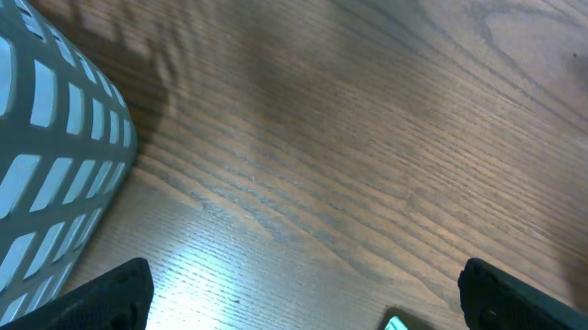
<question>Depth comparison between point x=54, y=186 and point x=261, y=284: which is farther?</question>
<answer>point x=261, y=284</answer>
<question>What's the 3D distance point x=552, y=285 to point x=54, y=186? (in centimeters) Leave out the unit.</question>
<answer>37.2</answer>
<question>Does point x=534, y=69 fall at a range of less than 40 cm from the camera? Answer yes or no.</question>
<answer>yes</answer>
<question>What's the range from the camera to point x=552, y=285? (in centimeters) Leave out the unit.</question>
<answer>27.7</answer>
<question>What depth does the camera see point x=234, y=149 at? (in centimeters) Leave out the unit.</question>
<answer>25.6</answer>
